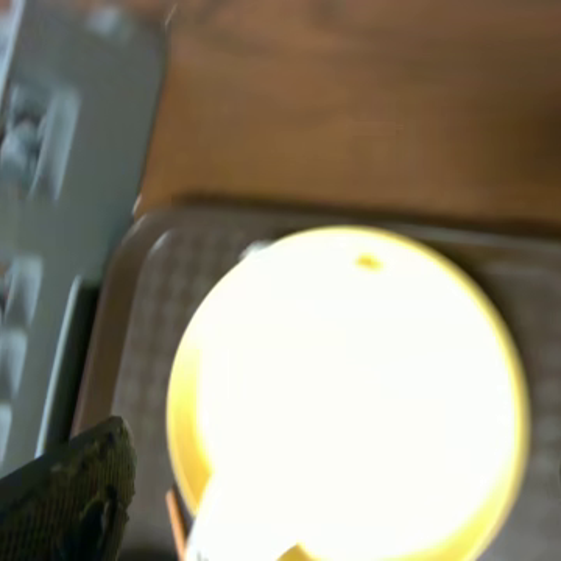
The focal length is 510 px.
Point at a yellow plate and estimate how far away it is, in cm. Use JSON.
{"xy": [348, 396], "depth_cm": 26.8}
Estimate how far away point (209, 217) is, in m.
0.309
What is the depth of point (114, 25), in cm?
31.2
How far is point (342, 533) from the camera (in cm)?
26.0
